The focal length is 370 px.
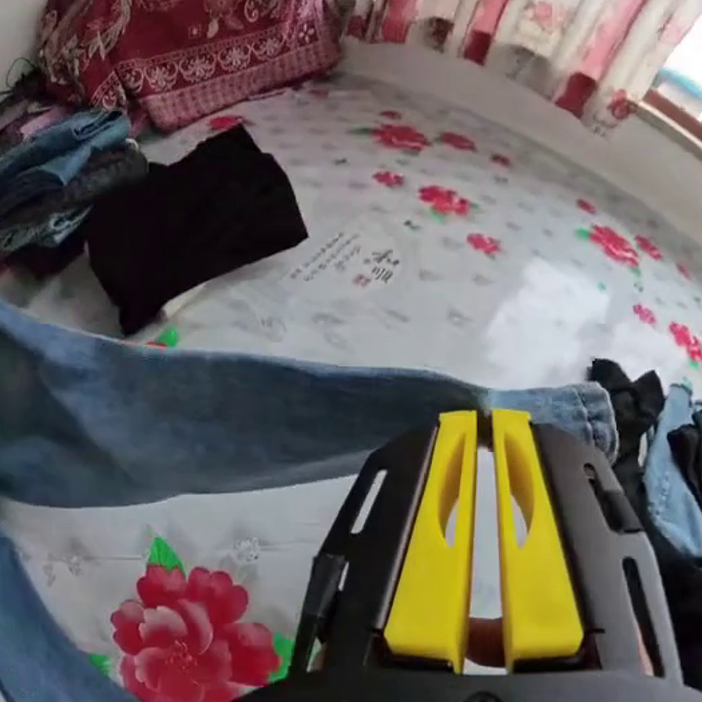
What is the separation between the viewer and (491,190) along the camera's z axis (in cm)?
106.8

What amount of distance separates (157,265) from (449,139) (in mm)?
1117

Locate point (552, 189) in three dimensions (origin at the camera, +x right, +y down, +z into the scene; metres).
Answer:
(0.670, -0.612, 1.161)

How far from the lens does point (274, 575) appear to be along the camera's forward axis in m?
0.418

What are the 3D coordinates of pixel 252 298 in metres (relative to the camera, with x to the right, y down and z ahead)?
(-0.183, -0.097, 0.702)

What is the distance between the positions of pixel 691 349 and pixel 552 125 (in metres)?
1.039

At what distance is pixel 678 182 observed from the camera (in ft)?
3.386

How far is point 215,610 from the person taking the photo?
387 mm

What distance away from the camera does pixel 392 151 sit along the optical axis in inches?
44.82

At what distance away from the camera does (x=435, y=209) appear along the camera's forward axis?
951 millimetres

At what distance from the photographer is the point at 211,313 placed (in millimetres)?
676

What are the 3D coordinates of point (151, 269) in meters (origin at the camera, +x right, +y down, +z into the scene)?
(-0.339, -0.143, 0.608)

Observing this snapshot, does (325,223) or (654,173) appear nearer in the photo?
(325,223)

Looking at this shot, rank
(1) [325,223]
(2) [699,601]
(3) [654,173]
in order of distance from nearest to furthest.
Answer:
(2) [699,601] → (1) [325,223] → (3) [654,173]

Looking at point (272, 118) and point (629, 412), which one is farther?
point (272, 118)

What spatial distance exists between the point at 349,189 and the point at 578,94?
951mm

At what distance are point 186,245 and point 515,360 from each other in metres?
0.618

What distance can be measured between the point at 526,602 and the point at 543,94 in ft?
5.345

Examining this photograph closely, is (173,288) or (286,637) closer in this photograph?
(286,637)

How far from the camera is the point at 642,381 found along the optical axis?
1.865 feet

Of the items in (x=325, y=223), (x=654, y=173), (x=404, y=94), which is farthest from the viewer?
(x=404, y=94)

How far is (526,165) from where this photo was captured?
1.245 m

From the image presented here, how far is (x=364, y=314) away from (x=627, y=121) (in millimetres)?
1302
